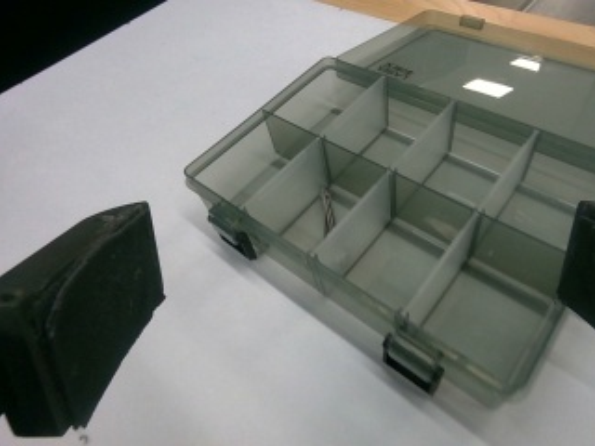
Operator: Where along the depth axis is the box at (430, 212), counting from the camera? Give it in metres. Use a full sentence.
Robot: From the lens, the box at (430, 212) is about 0.21 metres away.
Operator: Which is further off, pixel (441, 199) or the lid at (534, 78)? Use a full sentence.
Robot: For pixel (441, 199) versus the lid at (534, 78), the deeper object is the lid at (534, 78).
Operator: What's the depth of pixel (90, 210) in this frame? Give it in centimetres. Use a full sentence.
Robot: Pixel (90, 210) lies at roughly 29 centimetres from the camera.
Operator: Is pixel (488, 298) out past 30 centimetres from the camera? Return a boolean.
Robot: false
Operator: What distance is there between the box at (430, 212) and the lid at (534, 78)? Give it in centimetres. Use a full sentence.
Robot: The direct distance between the box at (430, 212) and the lid at (534, 78) works out to 17 centimetres.
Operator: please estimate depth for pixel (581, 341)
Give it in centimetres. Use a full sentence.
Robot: From where the picture was taken, pixel (581, 341) is about 17 centimetres away.
